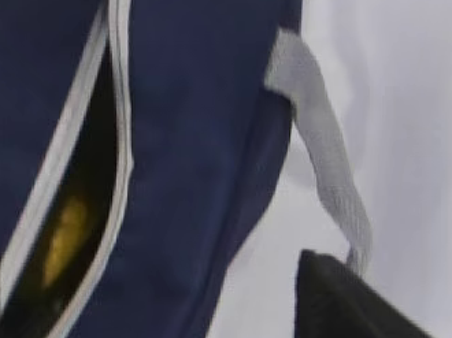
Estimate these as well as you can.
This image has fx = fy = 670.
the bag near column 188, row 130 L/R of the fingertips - Right
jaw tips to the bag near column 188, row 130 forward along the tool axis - 81 millimeters
